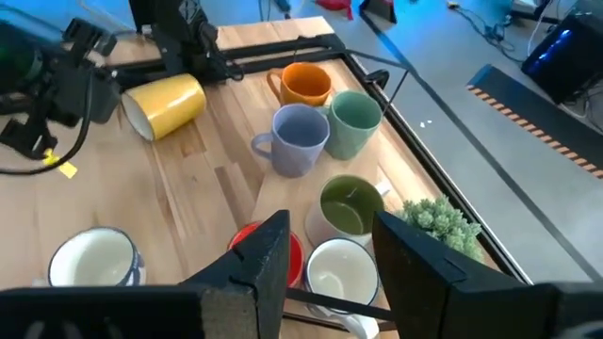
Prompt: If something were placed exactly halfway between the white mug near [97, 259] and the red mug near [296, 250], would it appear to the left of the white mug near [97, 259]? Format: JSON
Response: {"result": "no"}

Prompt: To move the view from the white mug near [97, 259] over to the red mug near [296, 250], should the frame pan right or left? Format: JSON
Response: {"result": "right"}

